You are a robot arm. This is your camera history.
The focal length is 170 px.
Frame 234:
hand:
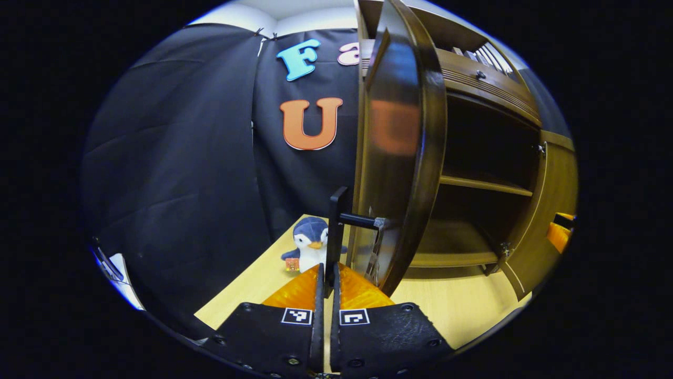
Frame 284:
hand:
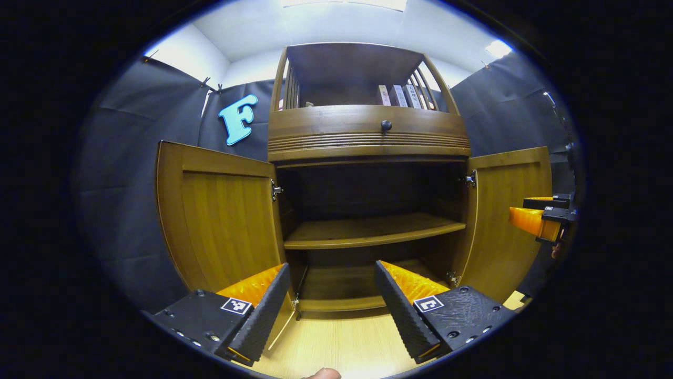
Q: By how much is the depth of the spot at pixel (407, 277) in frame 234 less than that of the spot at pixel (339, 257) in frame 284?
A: 291 millimetres.
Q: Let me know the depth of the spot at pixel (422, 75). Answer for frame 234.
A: 55 millimetres.
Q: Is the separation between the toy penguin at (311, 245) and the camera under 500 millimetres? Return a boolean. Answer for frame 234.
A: True
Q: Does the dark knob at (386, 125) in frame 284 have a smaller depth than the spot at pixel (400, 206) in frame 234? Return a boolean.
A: False
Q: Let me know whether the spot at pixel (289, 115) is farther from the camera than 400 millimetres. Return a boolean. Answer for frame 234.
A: True
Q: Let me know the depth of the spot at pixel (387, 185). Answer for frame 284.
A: 681 millimetres.
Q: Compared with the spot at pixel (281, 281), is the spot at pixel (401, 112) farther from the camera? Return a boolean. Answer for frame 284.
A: True
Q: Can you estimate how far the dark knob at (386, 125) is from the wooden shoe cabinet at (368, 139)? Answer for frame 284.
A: 58 millimetres.
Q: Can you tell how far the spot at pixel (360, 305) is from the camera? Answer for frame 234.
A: 71 millimetres.
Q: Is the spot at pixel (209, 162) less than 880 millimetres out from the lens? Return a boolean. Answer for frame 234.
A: True
